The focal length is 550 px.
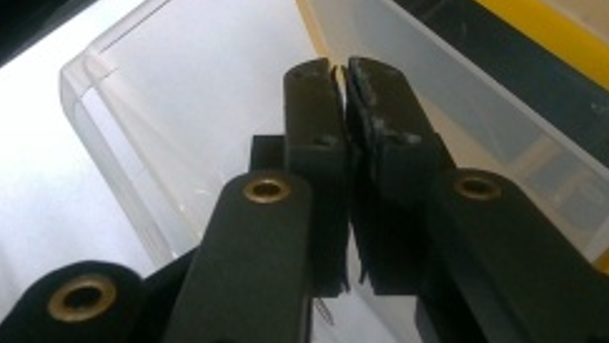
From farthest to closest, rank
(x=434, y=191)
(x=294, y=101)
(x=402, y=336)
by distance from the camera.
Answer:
1. (x=402, y=336)
2. (x=294, y=101)
3. (x=434, y=191)

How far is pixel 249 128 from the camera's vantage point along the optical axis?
24.7 cm

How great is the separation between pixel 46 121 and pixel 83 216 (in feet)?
0.205

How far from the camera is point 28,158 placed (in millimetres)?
267

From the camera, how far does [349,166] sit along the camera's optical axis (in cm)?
8.7

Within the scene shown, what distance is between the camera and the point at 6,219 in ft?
0.835

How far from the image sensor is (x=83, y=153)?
0.261 m

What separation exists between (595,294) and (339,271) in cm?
3.9

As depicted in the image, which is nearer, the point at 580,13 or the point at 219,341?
the point at 219,341

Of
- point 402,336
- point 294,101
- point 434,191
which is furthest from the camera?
point 402,336

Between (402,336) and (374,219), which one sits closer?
(374,219)

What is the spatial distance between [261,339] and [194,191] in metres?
0.192

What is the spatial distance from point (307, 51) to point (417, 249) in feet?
0.607

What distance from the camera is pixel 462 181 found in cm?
7.7

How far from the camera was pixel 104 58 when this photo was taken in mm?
147

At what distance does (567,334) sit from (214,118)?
21.6cm

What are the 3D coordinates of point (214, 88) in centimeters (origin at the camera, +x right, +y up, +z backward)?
(-4.4, 4.0, -26.1)

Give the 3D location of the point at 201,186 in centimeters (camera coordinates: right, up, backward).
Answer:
(-4.5, -0.6, -24.0)

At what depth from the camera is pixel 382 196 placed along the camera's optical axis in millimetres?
84

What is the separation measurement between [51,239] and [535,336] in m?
0.235

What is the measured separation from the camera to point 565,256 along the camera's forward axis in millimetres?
63

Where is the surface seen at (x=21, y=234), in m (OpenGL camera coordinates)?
(-0.129, -0.028, -0.249)

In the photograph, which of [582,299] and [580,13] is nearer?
[582,299]
